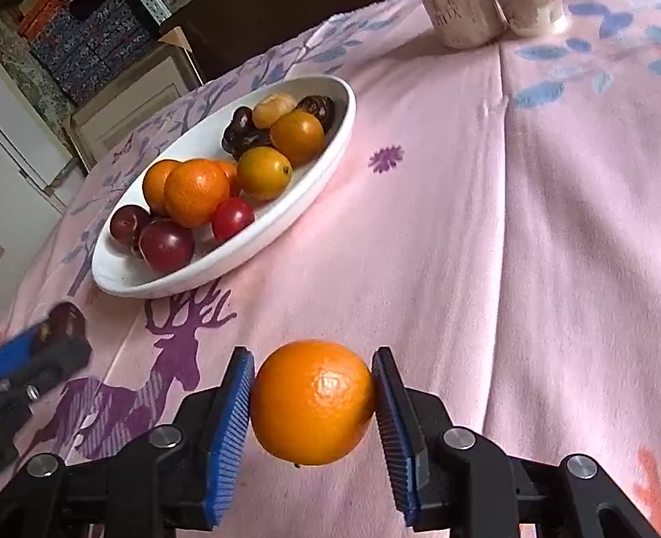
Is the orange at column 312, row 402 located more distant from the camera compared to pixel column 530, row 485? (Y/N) Y
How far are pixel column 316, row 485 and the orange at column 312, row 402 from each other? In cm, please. Approximately 7.1 centimetres.
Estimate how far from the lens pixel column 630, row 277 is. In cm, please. Roughly 13.5 centimetres.
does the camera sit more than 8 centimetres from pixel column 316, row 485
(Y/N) Y
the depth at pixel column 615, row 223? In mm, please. Maybe 152 millimetres.
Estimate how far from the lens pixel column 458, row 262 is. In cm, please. The depth is 18.9 centimetres.
